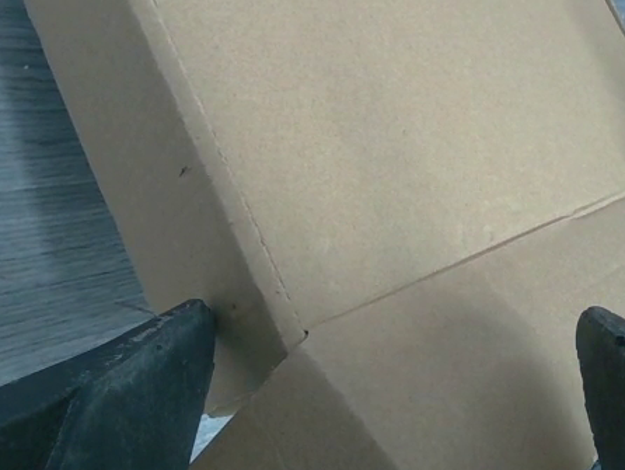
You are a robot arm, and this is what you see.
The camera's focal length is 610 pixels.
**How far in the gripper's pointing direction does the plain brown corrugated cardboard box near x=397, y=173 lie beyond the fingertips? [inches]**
about 1.7 inches

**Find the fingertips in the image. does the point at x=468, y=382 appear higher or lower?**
lower

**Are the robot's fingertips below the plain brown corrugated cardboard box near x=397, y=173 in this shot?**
yes

